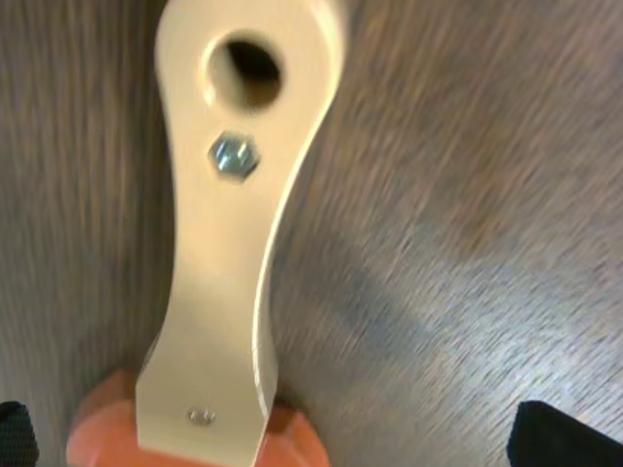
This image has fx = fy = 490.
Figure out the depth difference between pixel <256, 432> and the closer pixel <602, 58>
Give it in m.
about 0.044 metres
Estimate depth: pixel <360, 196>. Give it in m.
about 0.100 metres
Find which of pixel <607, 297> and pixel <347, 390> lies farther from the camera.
pixel <347, 390>
